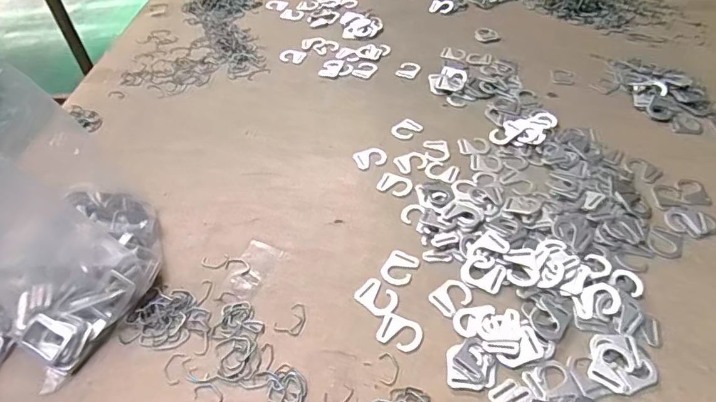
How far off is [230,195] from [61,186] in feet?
0.652

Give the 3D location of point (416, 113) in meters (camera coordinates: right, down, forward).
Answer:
(0.094, -0.141, 0.768)

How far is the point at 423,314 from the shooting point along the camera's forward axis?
0.519 meters

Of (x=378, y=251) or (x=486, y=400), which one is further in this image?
(x=378, y=251)

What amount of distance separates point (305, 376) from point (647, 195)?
1.592ft

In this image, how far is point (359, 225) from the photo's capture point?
60.9 centimetres

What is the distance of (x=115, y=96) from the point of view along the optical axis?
853 millimetres

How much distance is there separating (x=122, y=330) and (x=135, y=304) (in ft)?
0.098

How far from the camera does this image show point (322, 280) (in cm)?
55.4

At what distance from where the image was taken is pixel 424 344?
0.494 m

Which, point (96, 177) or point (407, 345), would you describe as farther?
point (96, 177)

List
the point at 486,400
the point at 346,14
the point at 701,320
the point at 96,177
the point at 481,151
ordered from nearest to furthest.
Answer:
the point at 486,400, the point at 701,320, the point at 96,177, the point at 481,151, the point at 346,14

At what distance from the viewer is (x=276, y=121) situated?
2.528ft

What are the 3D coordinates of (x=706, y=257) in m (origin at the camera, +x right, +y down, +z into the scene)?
(0.402, 0.065, 0.554)

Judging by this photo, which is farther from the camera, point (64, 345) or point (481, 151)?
point (481, 151)

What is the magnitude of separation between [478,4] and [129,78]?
0.720 m

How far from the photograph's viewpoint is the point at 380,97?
79.9 cm

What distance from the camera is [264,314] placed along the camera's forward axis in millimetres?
527

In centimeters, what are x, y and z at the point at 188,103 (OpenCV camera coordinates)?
(-29.6, -17.1, 83.7)

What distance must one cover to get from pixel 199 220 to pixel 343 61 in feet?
1.396

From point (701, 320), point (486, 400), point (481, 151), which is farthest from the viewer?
point (481, 151)

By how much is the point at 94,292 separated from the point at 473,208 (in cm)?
45.1

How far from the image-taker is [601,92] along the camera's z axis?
78.8 cm
